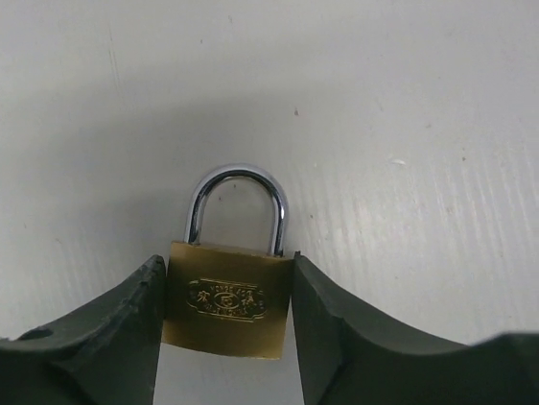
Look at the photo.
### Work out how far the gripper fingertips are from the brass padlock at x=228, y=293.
1.5 cm

